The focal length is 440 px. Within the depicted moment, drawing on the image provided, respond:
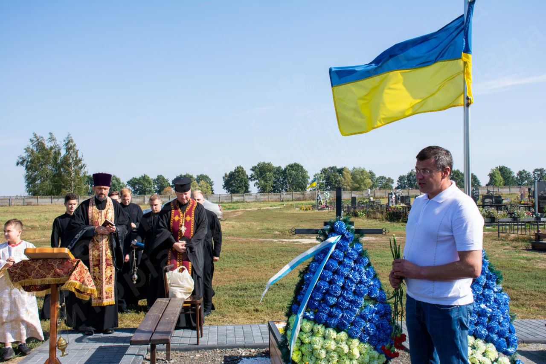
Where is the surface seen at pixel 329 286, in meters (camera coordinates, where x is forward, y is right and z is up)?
(3.73, 0.48, -0.89)

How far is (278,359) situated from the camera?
410 centimetres

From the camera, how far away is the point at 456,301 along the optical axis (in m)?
2.80

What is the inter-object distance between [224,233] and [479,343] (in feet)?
57.9

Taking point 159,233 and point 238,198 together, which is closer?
point 159,233

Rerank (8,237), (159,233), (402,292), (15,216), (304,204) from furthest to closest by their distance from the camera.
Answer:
1. (304,204)
2. (15,216)
3. (159,233)
4. (8,237)
5. (402,292)

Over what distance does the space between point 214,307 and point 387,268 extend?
5.05 meters

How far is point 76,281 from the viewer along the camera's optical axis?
4340 millimetres

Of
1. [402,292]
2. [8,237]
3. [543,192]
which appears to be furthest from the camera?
[543,192]

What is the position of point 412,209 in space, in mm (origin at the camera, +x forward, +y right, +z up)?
(3205, 1020, -203)

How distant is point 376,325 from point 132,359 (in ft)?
9.39

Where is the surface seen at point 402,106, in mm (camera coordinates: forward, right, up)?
(5000, 1480, 868)

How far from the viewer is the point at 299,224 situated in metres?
25.4

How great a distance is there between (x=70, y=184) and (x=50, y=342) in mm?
59955

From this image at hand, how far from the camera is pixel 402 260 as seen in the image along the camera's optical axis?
294cm

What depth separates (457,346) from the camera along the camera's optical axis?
9.14ft

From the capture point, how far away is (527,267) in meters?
10.7

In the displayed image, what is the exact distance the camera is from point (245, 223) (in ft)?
86.7

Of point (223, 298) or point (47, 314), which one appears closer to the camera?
point (47, 314)

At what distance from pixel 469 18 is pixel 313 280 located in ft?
10.9

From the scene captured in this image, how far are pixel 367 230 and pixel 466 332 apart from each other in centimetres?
126

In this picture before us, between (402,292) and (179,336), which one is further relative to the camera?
(179,336)

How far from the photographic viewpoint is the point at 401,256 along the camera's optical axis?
4.54 metres
